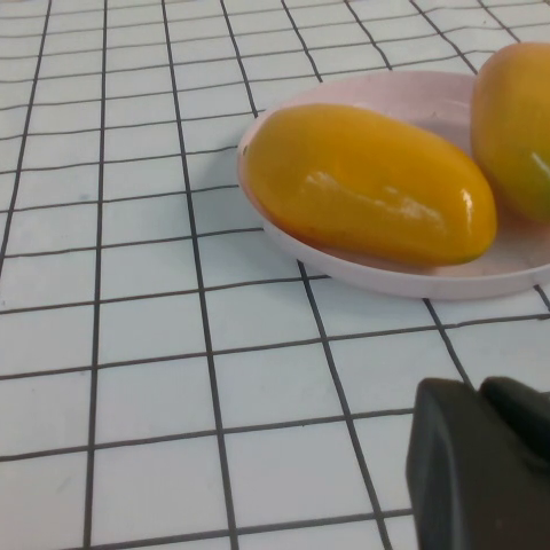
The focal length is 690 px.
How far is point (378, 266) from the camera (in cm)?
30.3
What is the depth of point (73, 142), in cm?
42.4
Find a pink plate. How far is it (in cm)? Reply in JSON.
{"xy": [528, 254], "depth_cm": 31.1}
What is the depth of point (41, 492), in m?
0.24
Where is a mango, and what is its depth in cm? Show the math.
Location: (347, 178)
Endpoints: (243, 160), (494, 206)
Size in the image = sqrt((494 - 243)^2 + (206 - 160)^2) = 255 px
Actual size ≈ 11.4 cm
Depth = focal length * actual size / size in the image = 690 * 11.4 / 255 = 30.8 cm
